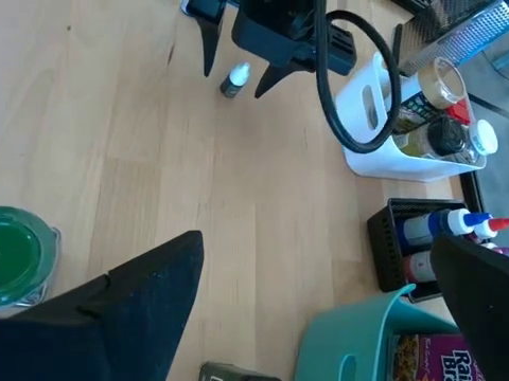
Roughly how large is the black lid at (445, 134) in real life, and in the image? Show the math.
True size ≈ 4.3 cm
Opposite edges: (441, 117), (451, 154)
Apparent size = sqrt((451 - 441)^2 + (154 - 117)^2) = 38 px
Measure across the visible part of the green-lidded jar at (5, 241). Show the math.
True size ≈ 4.4 cm
Opposite edges: (5, 206), (5, 306)
Apparent size = 306 - 206 = 100 px
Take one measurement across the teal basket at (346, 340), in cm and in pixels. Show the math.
True size ≈ 14.4 cm
Opposite edges: (297, 364), (439, 318)
Apparent size = sqrt((439 - 297)^2 + (364 - 318)^2) = 149 px
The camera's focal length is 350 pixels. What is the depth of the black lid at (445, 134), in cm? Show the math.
Distance = focal length * true size / apparent size = 350 * 4.3 / 38 = 39.6 cm
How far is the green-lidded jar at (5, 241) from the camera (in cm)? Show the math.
Distance = focal length * true size / apparent size = 350 * 4.4 / 100 = 15.4 cm
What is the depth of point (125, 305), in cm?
6.5
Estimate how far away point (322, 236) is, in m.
0.383
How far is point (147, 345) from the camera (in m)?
0.074
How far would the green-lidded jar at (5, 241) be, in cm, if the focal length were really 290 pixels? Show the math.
Distance = focal length * true size / apparent size = 290 * 4.4 / 100 = 12.8 cm
